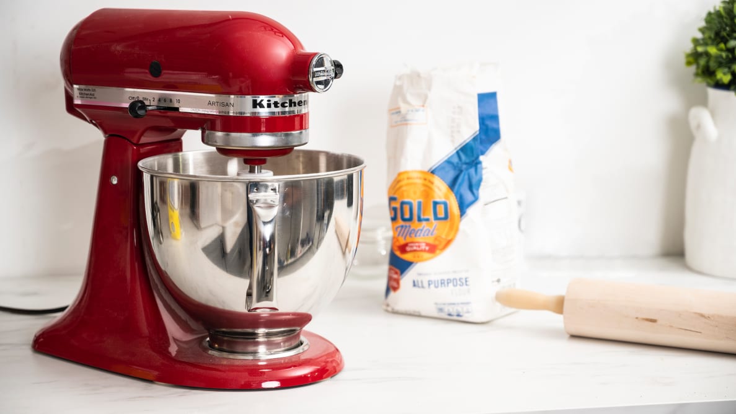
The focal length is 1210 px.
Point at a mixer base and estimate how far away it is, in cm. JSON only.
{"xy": [203, 364], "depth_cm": 119.2}
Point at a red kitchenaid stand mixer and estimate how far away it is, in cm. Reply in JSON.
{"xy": [154, 121], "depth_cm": 121.2}
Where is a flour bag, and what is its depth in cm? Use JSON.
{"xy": [449, 196], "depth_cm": 139.0}
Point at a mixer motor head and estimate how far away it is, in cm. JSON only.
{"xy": [193, 79], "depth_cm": 115.9}
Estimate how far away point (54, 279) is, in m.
1.535
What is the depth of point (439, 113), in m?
1.392
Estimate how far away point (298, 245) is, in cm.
116.1
